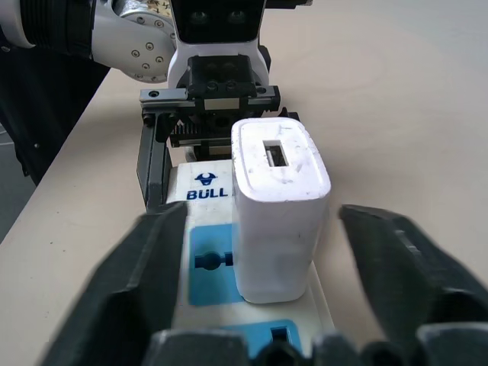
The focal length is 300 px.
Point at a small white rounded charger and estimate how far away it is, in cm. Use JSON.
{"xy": [278, 207], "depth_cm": 8.9}
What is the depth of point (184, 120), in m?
0.185
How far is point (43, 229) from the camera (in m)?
0.177
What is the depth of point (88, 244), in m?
0.167
